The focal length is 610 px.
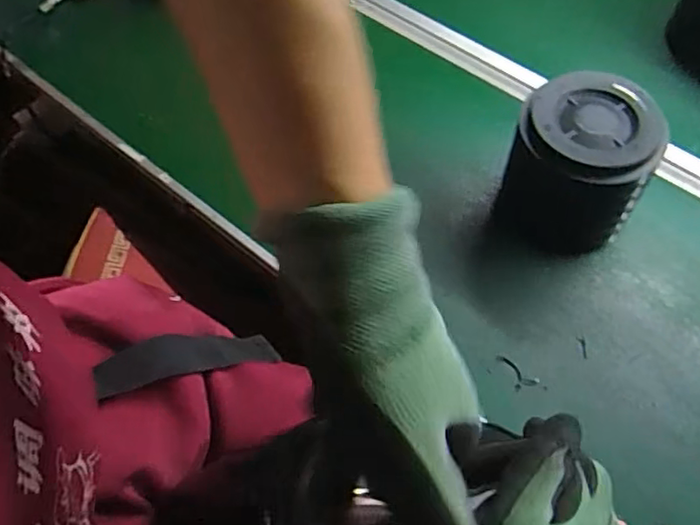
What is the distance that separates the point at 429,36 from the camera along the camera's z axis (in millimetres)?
735

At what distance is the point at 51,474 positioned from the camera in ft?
0.82

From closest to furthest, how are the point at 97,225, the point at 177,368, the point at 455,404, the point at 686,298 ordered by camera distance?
the point at 455,404, the point at 177,368, the point at 686,298, the point at 97,225

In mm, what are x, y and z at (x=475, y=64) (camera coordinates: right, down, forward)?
(147, -232, 717)

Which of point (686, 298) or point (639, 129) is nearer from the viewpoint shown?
point (639, 129)

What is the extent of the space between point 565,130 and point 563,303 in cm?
16.2

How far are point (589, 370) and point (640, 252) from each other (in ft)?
0.45

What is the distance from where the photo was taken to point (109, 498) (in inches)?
14.10

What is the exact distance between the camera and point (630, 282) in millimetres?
582

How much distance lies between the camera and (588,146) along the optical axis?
510mm

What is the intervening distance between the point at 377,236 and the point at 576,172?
361mm

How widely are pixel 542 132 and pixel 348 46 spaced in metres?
0.37

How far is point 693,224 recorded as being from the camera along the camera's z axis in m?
0.61

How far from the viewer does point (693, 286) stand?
1.903 ft

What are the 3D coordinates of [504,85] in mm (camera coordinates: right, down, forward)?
(177, -203, 701)

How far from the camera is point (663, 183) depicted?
0.62 meters

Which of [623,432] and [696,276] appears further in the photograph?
[696,276]

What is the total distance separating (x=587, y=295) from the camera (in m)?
0.58

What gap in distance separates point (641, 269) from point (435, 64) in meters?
0.33

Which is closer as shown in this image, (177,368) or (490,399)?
(177,368)

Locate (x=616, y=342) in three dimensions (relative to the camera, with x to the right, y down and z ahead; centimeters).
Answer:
(24.1, 7.2, 55.5)

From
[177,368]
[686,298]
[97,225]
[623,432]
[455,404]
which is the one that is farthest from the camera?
[97,225]

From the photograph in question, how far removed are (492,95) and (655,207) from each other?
0.21m
